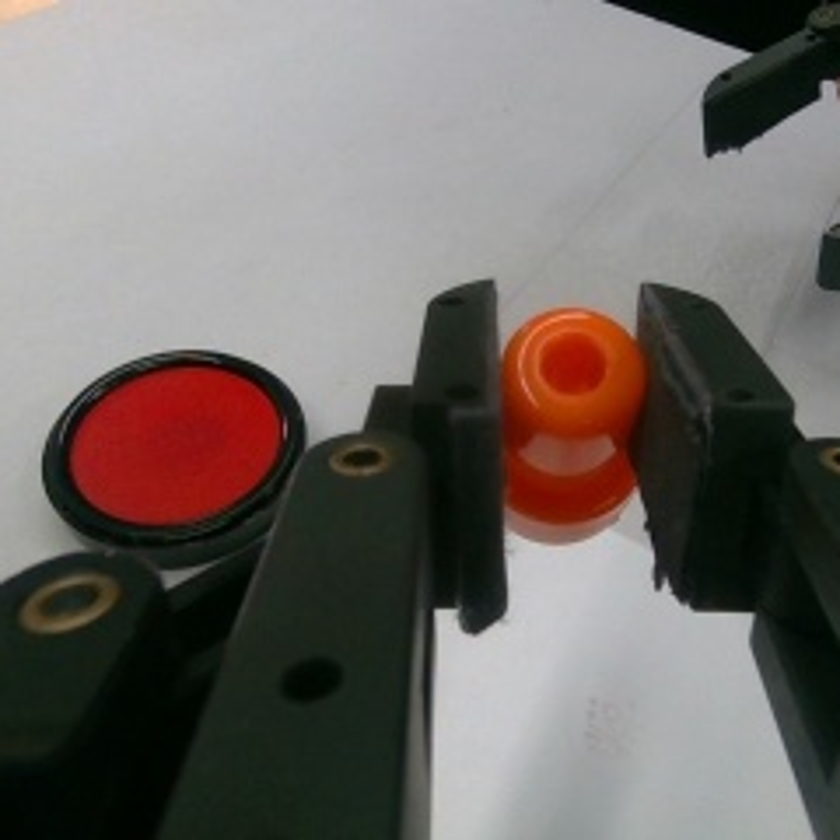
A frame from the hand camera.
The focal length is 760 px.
Please work out how wide the red insert is.
A) 6 cm B) 8 cm
A)

From the camera's point of view, which is nearer: the red insert or the small orange plastic stamp?
A) the red insert B) the small orange plastic stamp
B)

